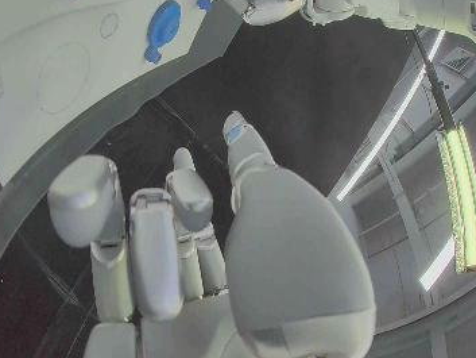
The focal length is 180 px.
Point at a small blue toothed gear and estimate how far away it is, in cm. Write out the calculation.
Position in the image: (163, 27)
Edge pixels: (147, 60), (176, 2)
Size in pixels = sqrt((176 - 147)^2 + (60 - 2)^2) = 65 px
Actual size ≈ 7.9 cm
Distance = focal length * actual size / size in pixels = 180 * 7.9 / 65 = 21.9 cm
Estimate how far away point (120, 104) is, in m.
0.258
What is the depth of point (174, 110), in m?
1.009
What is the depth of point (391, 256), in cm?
195.9
